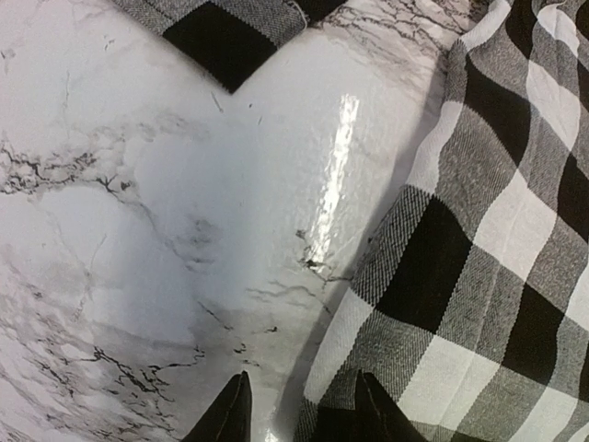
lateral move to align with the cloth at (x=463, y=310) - right 6.5 cm
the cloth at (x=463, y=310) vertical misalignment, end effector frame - up 1.0 cm
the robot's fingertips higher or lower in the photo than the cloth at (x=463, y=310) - lower
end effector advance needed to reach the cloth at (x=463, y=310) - 2.4 cm
